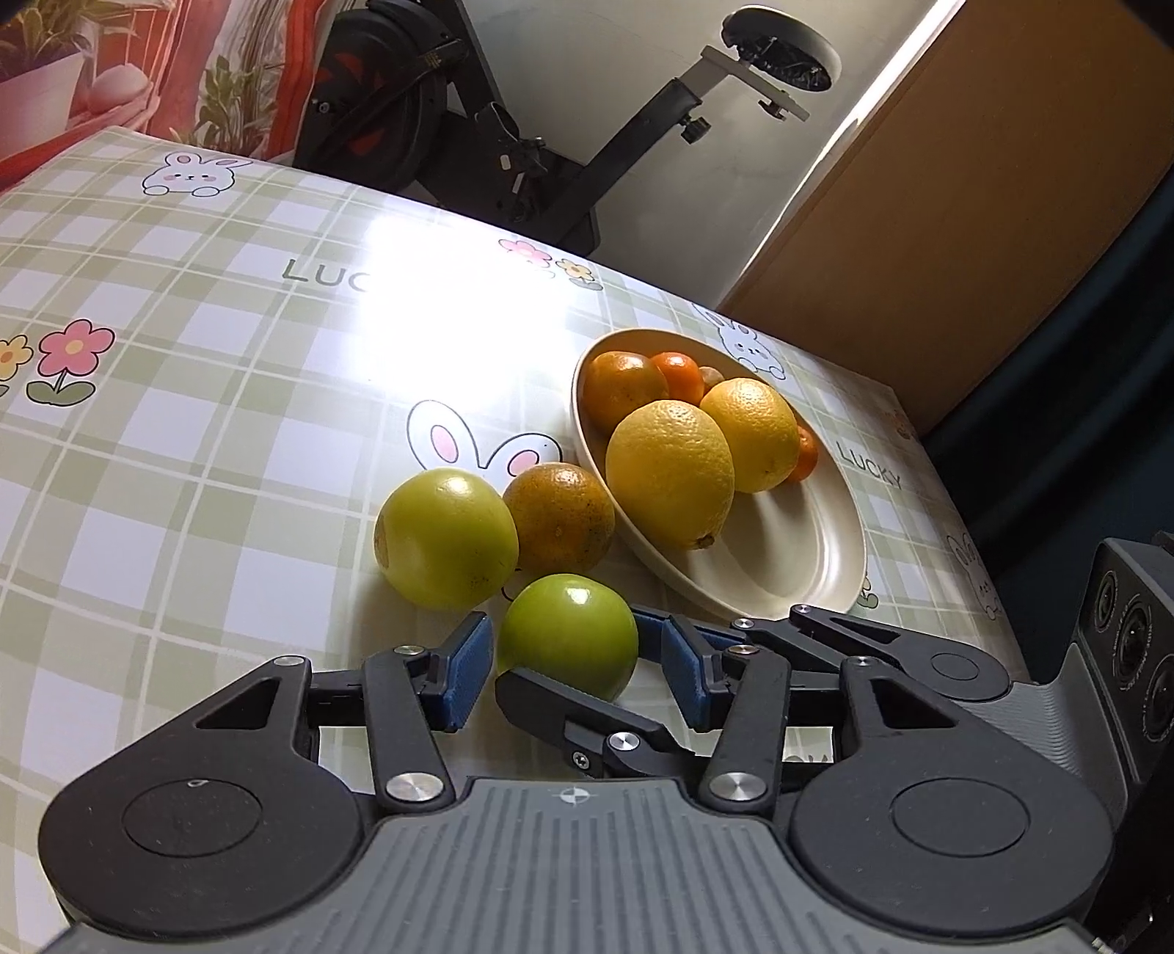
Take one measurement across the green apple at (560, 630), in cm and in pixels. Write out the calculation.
Physical span ≈ 3.7 cm
Endpoints: (504, 617), (638, 648)
Apparent span = √((638 - 504)² + (648 - 617)²) = 138 px
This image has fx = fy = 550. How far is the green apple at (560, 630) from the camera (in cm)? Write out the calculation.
Depth = focal length · physical span / apparent span = 550 · 3.7 / 138 = 14.7 cm
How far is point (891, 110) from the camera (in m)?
0.388
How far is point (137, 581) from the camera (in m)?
0.132
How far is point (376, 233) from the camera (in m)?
0.295
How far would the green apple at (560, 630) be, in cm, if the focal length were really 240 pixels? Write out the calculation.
Depth = focal length · physical span / apparent span = 240 · 3.7 / 138 = 6.4 cm
